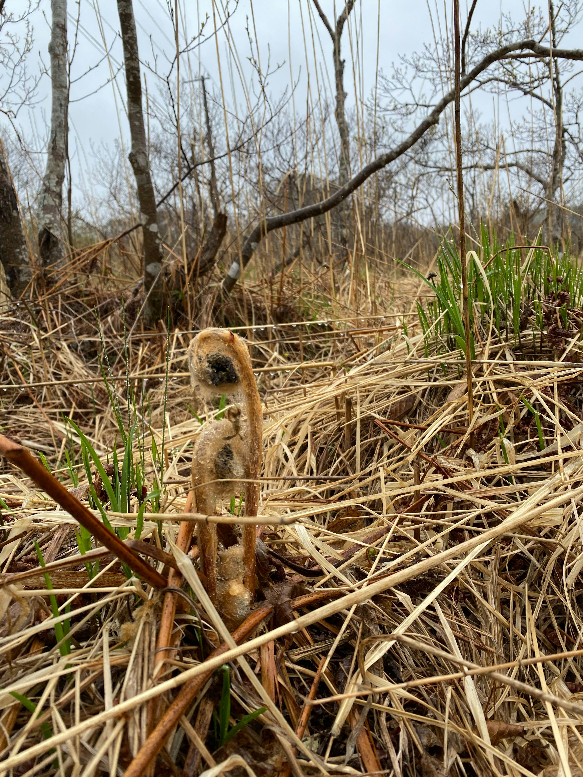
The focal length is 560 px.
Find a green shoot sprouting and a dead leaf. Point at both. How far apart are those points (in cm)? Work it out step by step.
Green shoot sprouting: at (55, 609), depth: about 21.9 cm
Dead leaf: at (501, 730), depth: about 24.7 cm
Gap in the image plane: about 19.4 cm
Depth gap = 24.7 - 21.9 = 2.8 cm
Distance = sqrt(gap in the image plane^2 + depth gap^2) = sqrt(19.4^2 + 2.8^2) = 19.6 cm
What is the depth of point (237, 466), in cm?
23.2
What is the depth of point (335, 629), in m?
0.271
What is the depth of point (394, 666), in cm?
26.7
